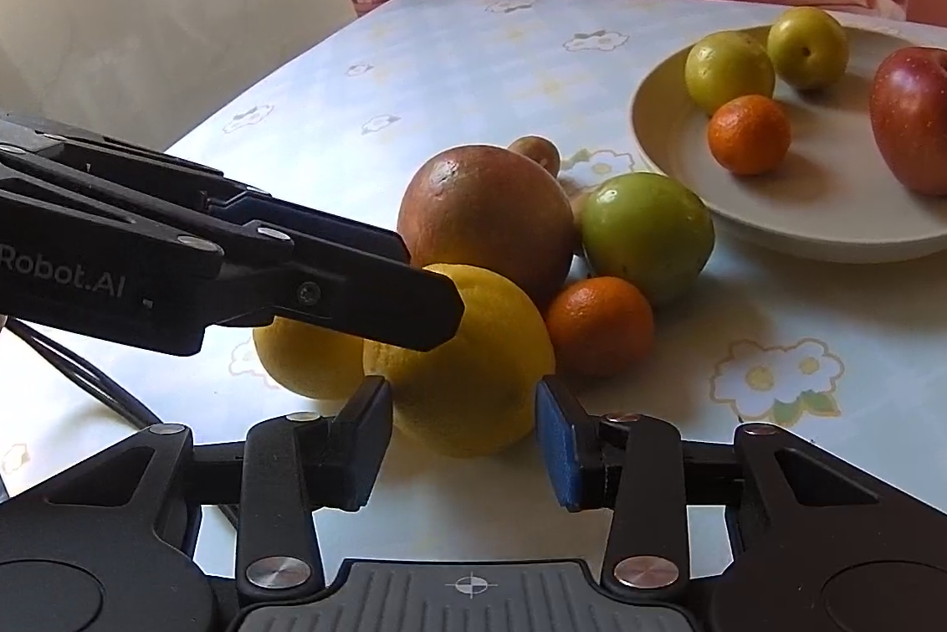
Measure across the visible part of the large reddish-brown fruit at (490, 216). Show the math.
Physical span ≈ 6.1 cm
Opposite edges: (407, 189), (574, 244)
Span in the image = √((574 − 407)² + (244 − 189)²) = 176 px
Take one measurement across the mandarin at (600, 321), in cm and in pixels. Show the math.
Physical span ≈ 3.2 cm
Opposite edges: (588, 278), (615, 374)
Span in the image = √((615 − 588)² + (374 − 278)²) = 100 px
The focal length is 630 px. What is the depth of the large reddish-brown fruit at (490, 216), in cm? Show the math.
Depth = focal length × physical span / span in the image = 630 × 6.1 / 176 = 21.8 cm
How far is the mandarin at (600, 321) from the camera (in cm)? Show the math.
Depth = focal length × physical span / span in the image = 630 × 3.2 / 100 = 20.2 cm
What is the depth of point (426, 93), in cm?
42.4
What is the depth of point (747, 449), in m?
0.081
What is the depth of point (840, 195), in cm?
23.2
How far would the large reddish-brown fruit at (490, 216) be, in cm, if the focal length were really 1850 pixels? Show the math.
Depth = focal length × physical span / span in the image = 1850 × 6.1 / 176 = 64.1 cm
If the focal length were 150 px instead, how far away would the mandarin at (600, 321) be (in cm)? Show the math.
Depth = focal length × physical span / span in the image = 150 × 3.2 / 100 = 4.8 cm
